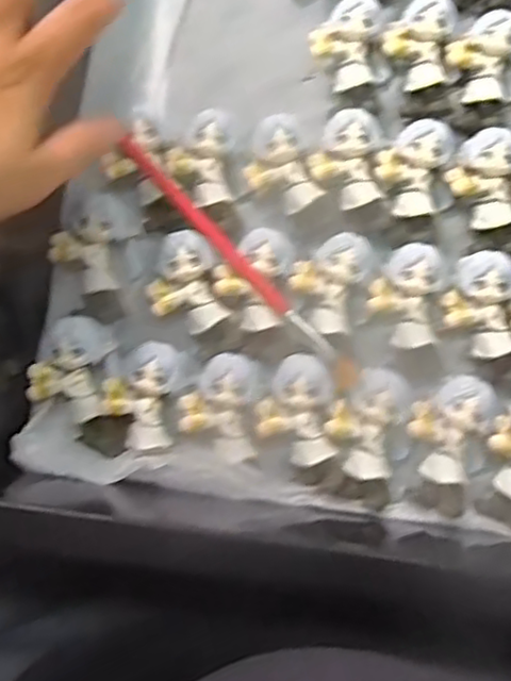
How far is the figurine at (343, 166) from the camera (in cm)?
35.3
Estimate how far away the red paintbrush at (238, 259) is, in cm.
33.5
